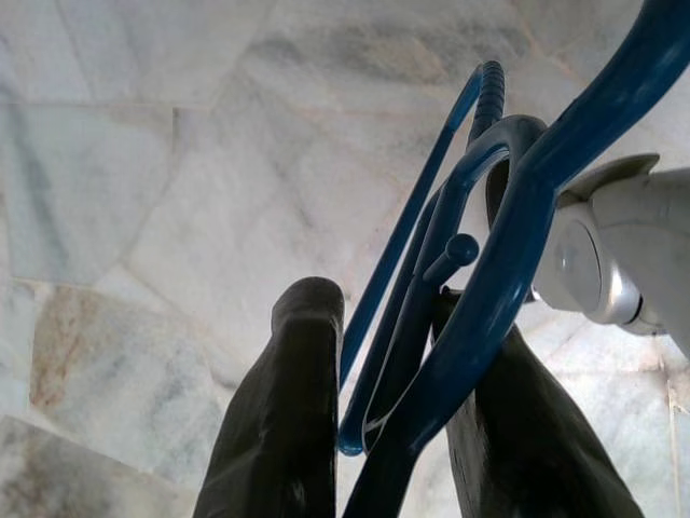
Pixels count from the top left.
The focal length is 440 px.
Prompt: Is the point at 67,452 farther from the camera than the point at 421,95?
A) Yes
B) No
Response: A) Yes

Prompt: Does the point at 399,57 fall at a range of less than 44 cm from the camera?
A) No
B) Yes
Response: A) No

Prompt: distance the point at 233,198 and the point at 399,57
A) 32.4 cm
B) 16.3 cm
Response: A) 32.4 cm

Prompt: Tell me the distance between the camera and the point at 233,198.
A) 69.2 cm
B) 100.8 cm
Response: A) 69.2 cm

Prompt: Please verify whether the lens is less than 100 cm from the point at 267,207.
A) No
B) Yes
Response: B) Yes

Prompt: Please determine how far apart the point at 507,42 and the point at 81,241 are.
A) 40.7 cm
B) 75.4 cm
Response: B) 75.4 cm

